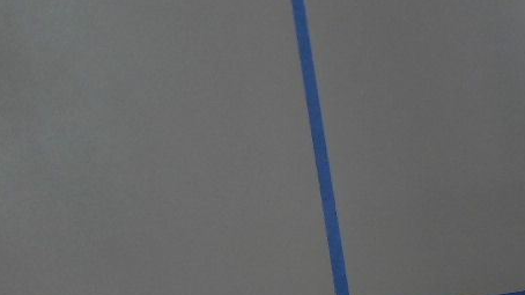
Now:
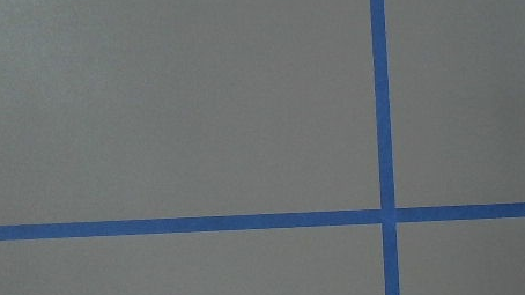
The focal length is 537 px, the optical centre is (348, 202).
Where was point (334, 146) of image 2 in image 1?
[289, 261]
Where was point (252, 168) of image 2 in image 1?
[213, 290]
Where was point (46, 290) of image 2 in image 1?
out of view
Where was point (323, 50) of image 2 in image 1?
[270, 171]
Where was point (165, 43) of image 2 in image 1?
[124, 180]
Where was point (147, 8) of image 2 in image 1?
[105, 150]
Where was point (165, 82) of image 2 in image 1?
[126, 217]
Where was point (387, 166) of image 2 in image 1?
[341, 275]
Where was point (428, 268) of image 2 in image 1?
out of view
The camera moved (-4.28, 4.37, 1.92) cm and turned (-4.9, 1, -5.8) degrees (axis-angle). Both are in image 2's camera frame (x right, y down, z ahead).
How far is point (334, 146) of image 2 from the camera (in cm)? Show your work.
In image 1: (289, 261)
Lens distortion: small
Corrected for the turn = (289, 261) rotated by (4.9, -1, 5.8) degrees = (277, 208)
Shift in y = 208 - 146 = 62 px
Pixels from centre = 208 - 202 = 6 px
Depth = (focal length * move down - pixels from centre * move ahead) / shift = (537 * 4.37 - 6 * 1.92) / 62 = (2346.69 - 11.52) / 62 = 2335.17 / 62 = 37.7 cm
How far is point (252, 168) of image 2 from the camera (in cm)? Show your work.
In image 1: (213, 290)
Lens distortion: small
Corrected for the turn = (213, 290) rotated by (4.9, -1, 5.8) degrees = (198, 229)
Shift in y = 229 - 168 = 61 px
Pixels from centre = 229 - 202 = 27 px
Depth = (focal length * move down - pixels from centre * move ahead) / shift = (537 * 4.37 - 27 * 1.92) / 61 = (2346.69 - 51.84) / 61 = 2294.85 / 61 = 37.6 cm
